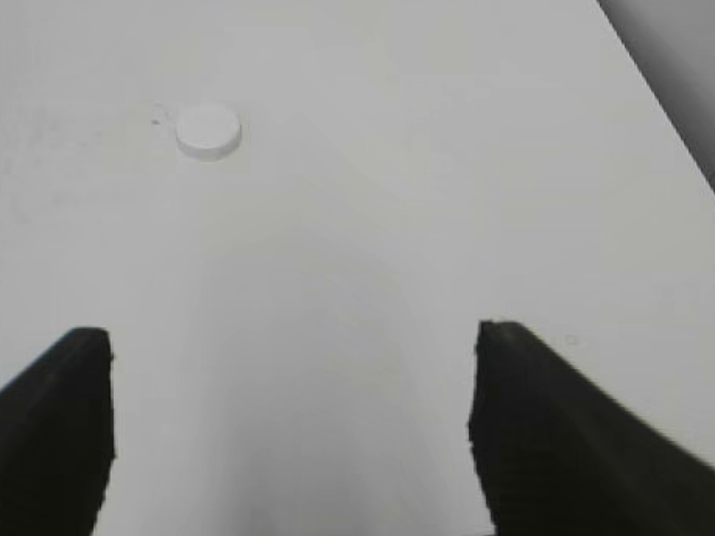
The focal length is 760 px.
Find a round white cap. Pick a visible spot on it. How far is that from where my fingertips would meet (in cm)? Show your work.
Where the fingertips would meet: at (297, 381), depth: about 12.1 cm
Round white cap: at (209, 128), depth: about 46.9 cm
Ahead = object depth - fingertip depth = 46.9 - 12.1 = 34.8 cm
Right of the fingertips: about -5.7 cm
Down from the fingertips: about -8.2 cm
Distance = sqrt(ahead^2 + right^2 + down^2) = sqrt(34.8^2 + (-5.7)^2 + (-8.2)^2) = 36.2 cm
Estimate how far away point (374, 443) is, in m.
0.357
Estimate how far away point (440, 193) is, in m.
0.448
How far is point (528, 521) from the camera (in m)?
0.100
